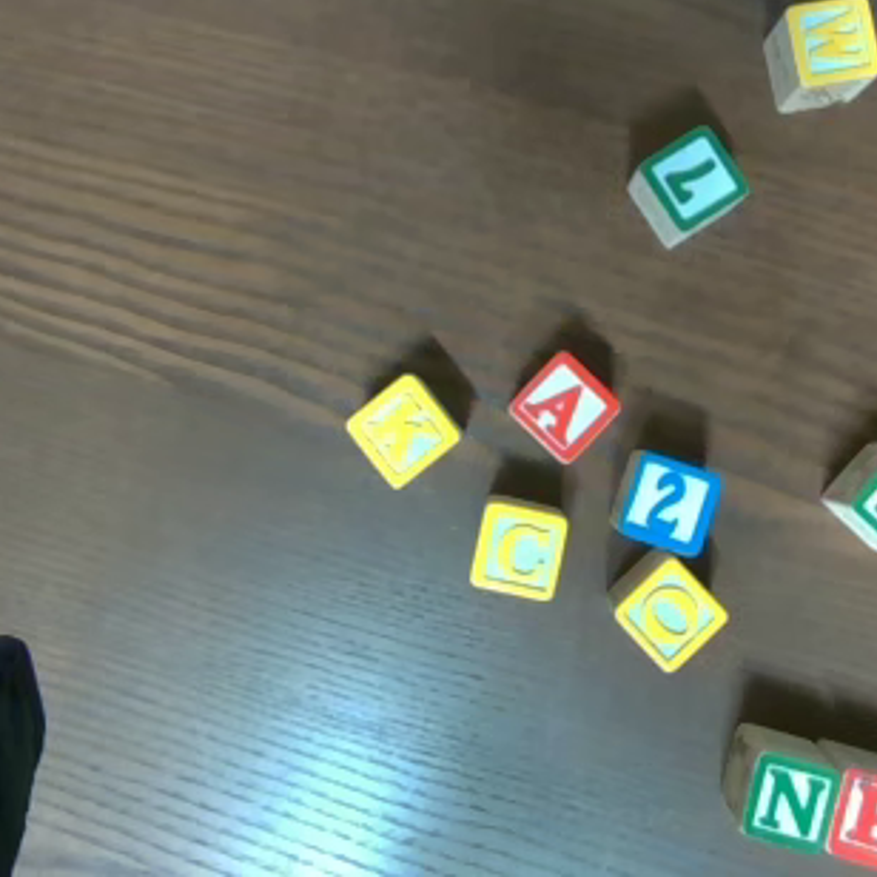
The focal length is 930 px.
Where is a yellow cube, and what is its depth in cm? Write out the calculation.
Location: (402, 431)
Endpoints: (376, 396), (429, 463)
Size in pixels = √((429 - 376)² + (463 - 396)²) = 85 px
True size ≈ 3.0 cm
Distance from the camera = focal length × true size / size in pixels = 930 × 3.0 / 85 = 32.8 cm
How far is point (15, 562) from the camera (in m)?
0.357
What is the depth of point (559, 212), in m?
0.360
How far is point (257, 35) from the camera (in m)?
0.367
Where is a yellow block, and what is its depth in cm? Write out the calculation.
Location: (522, 536)
Endpoints: (511, 594), (529, 505)
Size in pixels = √((529 - 511)² + (594 - 505)²) = 91 px
True size ≈ 3.2 cm
Distance from the camera = focal length × true size / size in pixels = 930 × 3.2 / 91 = 32.7 cm
